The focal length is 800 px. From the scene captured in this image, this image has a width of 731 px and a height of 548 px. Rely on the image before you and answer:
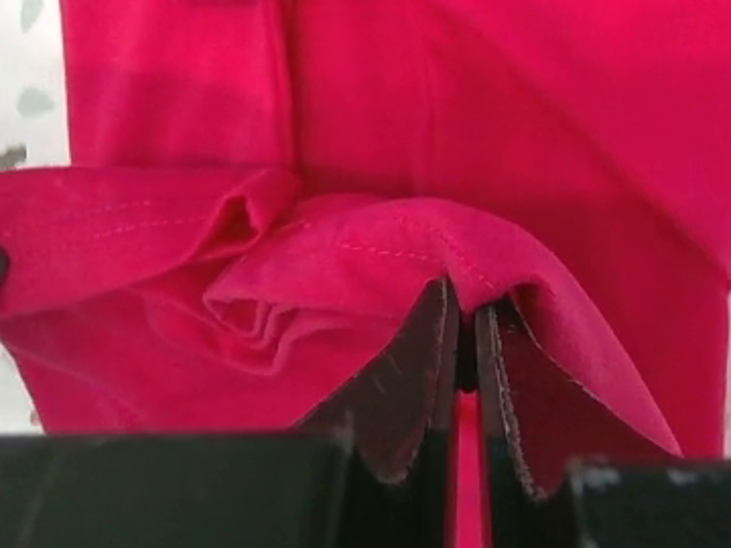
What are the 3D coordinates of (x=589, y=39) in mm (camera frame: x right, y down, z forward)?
(56, -59, 193)

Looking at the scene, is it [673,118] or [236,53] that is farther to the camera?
[236,53]

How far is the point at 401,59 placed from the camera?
8.75 inches

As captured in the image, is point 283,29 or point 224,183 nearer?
point 224,183

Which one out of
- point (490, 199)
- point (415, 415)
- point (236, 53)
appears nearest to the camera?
point (415, 415)

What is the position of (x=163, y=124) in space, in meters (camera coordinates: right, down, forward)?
(-0.063, -0.047, 0.258)

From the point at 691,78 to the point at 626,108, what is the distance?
0.058 feet

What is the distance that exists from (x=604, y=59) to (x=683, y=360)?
0.08 meters

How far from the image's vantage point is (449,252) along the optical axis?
14.6 cm

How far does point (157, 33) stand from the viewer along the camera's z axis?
0.25 metres

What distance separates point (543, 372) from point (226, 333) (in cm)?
12.9

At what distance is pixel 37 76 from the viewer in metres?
0.29

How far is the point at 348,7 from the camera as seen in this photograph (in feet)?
0.74

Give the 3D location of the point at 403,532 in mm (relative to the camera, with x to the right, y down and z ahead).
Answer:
(2, 16, 50)

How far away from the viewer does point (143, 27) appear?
0.828ft

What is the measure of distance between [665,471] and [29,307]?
0.21 metres

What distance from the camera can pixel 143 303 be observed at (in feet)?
0.72

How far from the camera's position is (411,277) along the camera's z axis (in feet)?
0.51

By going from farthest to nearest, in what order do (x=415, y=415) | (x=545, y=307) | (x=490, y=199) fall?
1. (x=490, y=199)
2. (x=545, y=307)
3. (x=415, y=415)

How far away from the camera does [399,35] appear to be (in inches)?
8.67

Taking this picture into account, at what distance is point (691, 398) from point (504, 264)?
3.85 inches

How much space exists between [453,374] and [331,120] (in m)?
0.15
